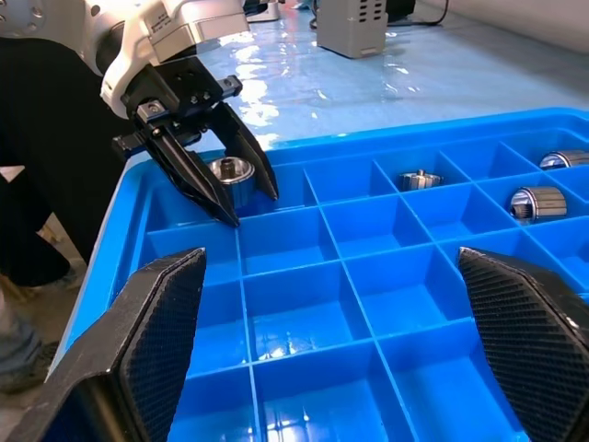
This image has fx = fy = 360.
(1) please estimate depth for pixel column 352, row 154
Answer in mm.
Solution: 256
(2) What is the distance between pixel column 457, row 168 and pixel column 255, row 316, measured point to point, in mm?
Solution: 172
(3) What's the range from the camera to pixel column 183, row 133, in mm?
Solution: 231
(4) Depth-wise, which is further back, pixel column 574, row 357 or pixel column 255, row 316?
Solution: pixel column 255, row 316
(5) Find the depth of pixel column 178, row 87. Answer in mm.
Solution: 209
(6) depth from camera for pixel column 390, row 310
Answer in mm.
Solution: 204
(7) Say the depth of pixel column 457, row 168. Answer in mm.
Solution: 252
